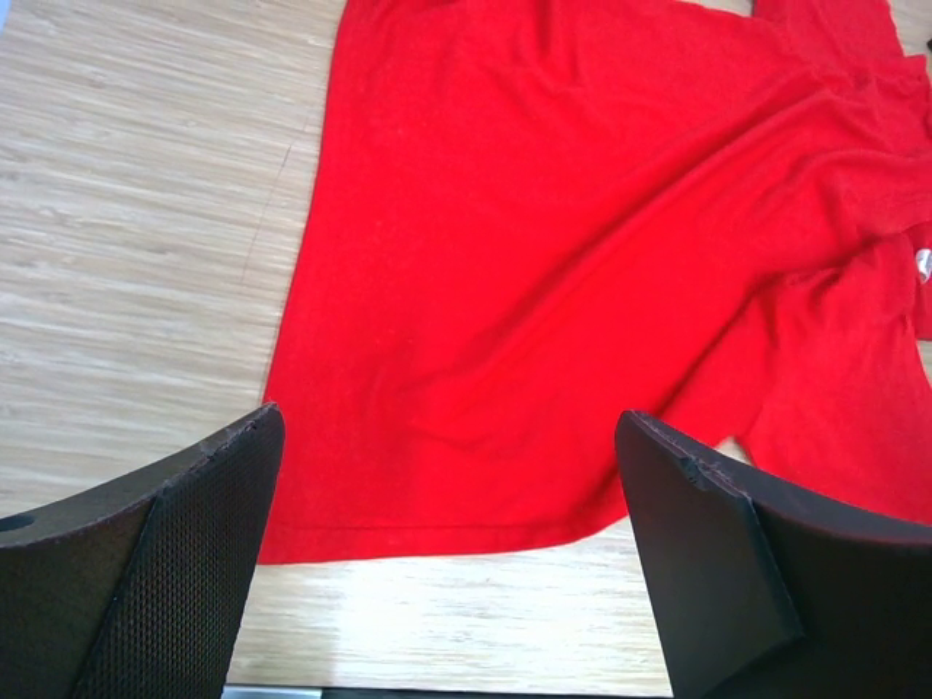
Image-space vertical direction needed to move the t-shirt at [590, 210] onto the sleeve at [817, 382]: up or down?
Down.
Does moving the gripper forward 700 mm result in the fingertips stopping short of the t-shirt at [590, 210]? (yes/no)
No.
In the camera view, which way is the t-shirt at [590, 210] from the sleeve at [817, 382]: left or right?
Left.
